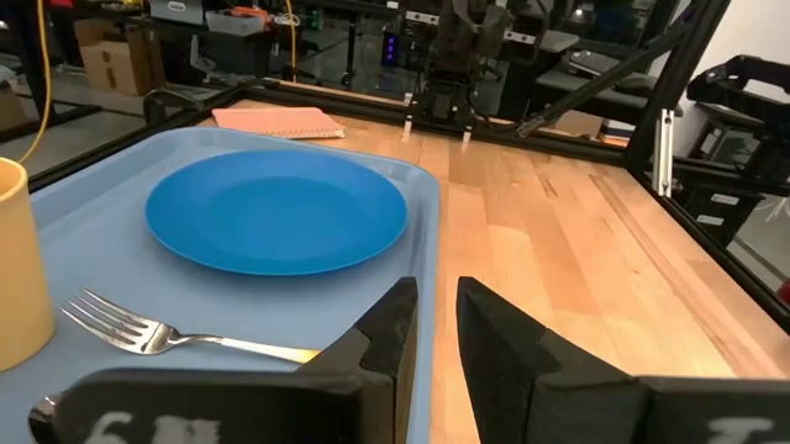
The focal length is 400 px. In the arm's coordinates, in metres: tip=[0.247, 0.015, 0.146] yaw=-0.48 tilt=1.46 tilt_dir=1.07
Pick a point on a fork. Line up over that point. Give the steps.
Fork: at (147, 333)
Where the gripper would land: below the picture
Offset right in the picture ~ -0.154 m
Offset up in the picture ~ 0.115 m
Picture right, in the arm's axes = (cos(yaw), sin(yaw)) = (cos(-0.48), sin(-0.48)) = (0.887, -0.462)
Picture up, in the arm's axes = (-sin(yaw), cos(yaw)) = (0.462, 0.887)
Move = offset right * picture right + offset up * picture up = -0.154 * (0.887, -0.462) + 0.115 * (0.462, 0.887) = (-0.083, 0.173) m
Target = tip + move = (0.247, 0.015) + (-0.083, 0.173) = (0.164, 0.188) m
Distance to move = sqrt((-0.083)**2 + 0.173**2) = 0.192 m
Lined up before moving (within 0.02 m)? 0.192 >= 0.02, so no
